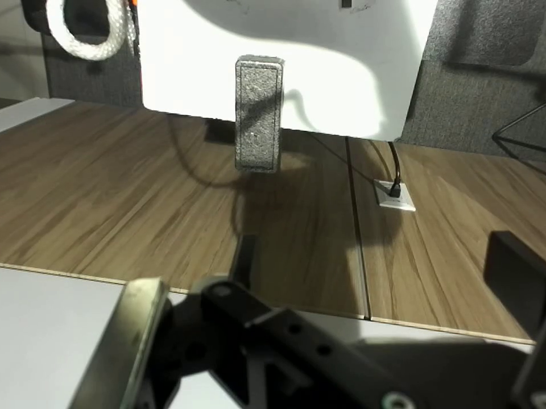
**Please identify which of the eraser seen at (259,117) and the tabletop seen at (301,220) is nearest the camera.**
eraser

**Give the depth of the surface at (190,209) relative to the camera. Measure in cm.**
84.0

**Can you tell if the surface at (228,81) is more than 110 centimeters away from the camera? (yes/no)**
No

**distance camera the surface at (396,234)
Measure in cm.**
79.2

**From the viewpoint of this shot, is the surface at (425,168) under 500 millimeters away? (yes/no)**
No

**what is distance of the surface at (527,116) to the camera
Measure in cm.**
124.7

